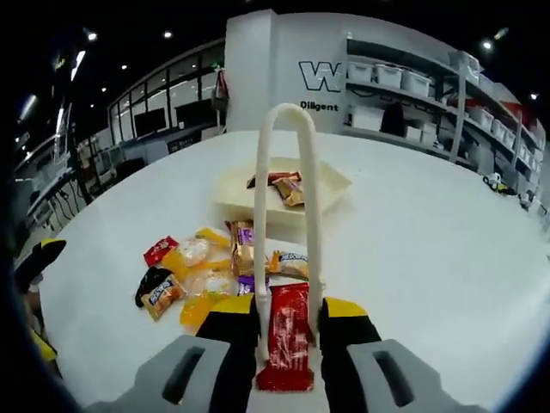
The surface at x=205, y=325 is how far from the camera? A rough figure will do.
Approximately 7 centimetres.
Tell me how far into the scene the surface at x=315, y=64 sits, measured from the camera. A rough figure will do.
Around 183 centimetres.
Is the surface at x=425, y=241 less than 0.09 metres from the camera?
No.
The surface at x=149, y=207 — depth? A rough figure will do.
That's 27 centimetres.
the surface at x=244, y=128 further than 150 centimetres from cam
Yes.
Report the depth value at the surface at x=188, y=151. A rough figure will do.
The depth is 63 centimetres.
